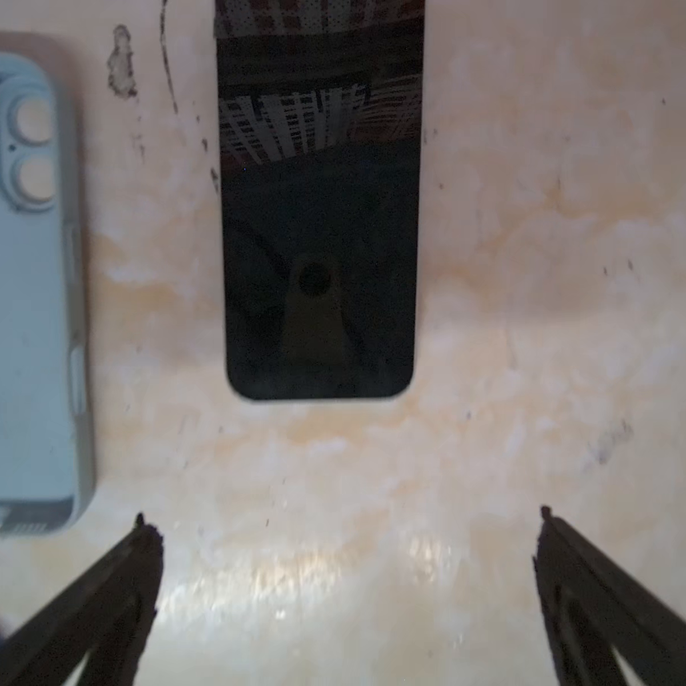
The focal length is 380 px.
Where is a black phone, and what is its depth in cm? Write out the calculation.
Location: (316, 65)
Opposite edges: (221, 199), (418, 199)
Size in pixels = 418 − 221 = 197 px
Actual size ≈ 7.1 cm
Depth = focal length × actual size / size in pixels = 380 × 7.1 / 197 = 13.7 cm
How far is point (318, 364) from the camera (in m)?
0.144
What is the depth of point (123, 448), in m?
0.148
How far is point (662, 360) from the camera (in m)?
0.169
